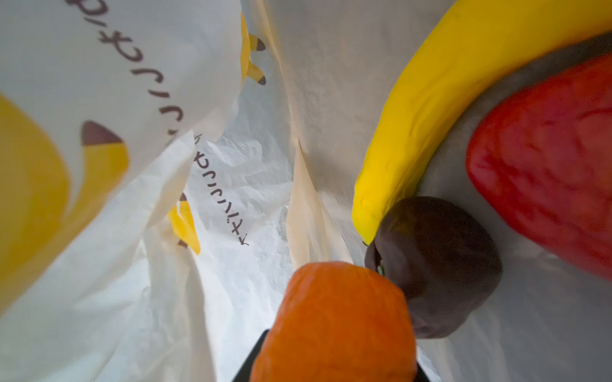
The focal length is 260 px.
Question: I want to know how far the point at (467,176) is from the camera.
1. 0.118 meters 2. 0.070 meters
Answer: 1.

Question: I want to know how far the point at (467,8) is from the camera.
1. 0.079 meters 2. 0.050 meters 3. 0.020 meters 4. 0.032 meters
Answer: 1.

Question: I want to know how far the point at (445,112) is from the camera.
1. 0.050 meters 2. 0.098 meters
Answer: 2.

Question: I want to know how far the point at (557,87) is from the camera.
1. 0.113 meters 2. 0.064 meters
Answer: 2.

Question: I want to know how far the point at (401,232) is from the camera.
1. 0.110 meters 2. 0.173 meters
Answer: 1.

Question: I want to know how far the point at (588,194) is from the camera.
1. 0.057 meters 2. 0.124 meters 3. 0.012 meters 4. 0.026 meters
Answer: 1.

